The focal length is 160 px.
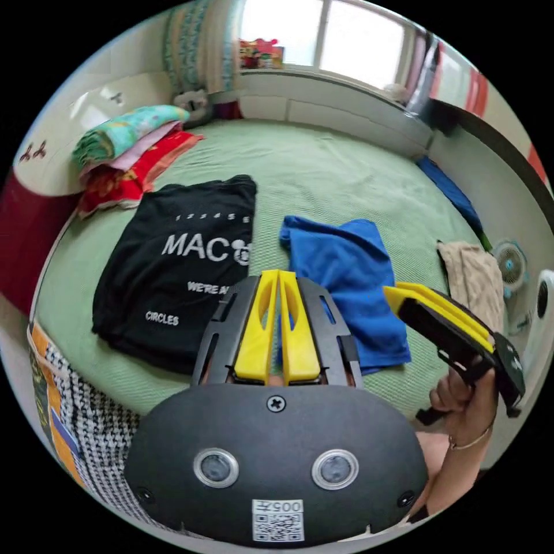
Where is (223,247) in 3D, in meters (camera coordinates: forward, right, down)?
(0.301, -0.108, -0.066)

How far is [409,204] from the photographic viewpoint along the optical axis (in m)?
0.550

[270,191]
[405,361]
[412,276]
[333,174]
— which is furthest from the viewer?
[333,174]

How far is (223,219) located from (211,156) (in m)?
0.587

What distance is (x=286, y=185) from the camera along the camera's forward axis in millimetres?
484

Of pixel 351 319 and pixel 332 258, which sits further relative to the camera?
pixel 332 258

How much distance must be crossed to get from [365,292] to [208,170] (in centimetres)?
69.9

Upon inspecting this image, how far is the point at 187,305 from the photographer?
0.261 m

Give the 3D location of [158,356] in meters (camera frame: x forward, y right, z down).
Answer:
(0.224, -0.217, 0.133)

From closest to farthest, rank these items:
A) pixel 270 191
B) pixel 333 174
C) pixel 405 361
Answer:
pixel 405 361
pixel 270 191
pixel 333 174

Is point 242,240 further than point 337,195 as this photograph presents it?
No

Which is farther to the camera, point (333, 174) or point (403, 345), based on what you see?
point (333, 174)

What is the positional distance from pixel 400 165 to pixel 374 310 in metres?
1.322

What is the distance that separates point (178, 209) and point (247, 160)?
17.45 inches

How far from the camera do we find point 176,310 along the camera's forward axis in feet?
0.830

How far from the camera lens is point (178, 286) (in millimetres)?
259

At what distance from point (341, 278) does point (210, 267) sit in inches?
10.48

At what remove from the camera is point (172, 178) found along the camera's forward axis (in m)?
0.511

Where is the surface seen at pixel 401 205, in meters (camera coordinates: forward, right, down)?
(0.529, 0.513, -0.320)

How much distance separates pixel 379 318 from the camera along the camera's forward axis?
302mm

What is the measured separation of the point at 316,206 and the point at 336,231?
127 mm

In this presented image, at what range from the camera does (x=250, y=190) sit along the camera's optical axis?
35.0 cm

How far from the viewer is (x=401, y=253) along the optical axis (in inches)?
15.67
